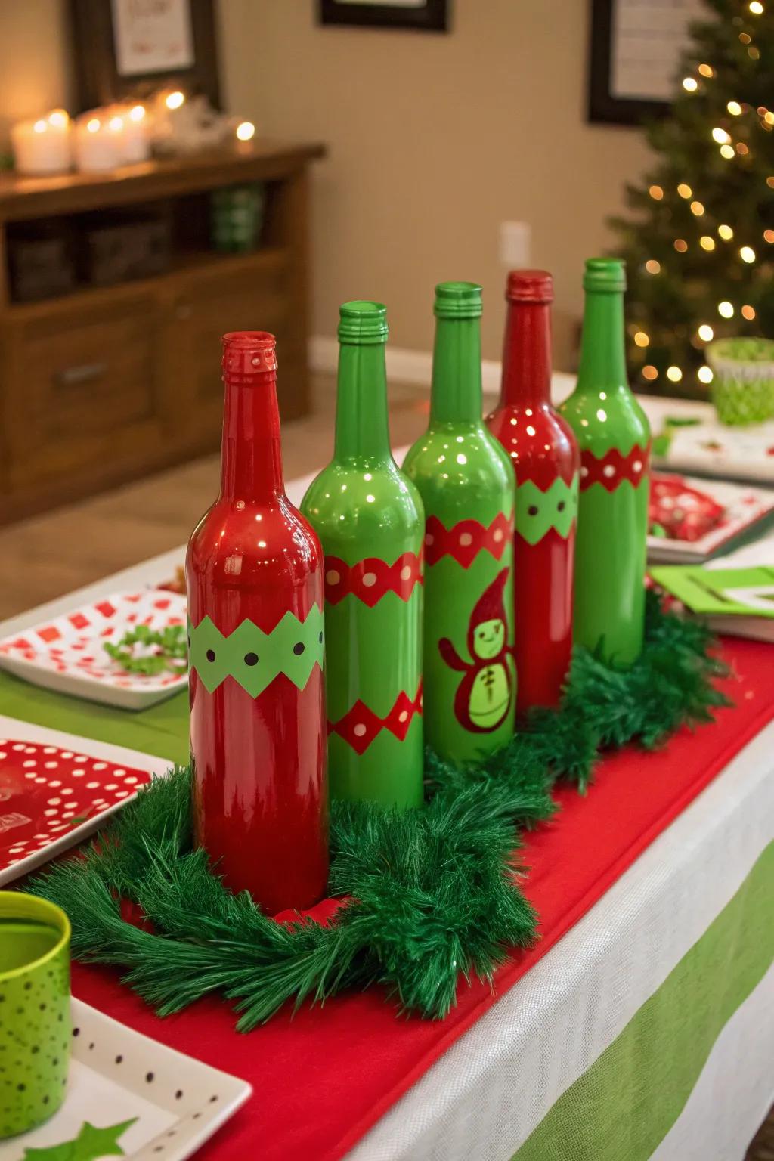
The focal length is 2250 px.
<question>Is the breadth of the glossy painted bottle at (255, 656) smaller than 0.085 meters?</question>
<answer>yep</answer>
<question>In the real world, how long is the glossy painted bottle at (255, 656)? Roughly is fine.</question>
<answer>0.3 meters</answer>
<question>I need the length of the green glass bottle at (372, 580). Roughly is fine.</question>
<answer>0.3 meters</answer>
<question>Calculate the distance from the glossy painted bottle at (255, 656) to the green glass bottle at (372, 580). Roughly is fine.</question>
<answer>0.1 meters</answer>
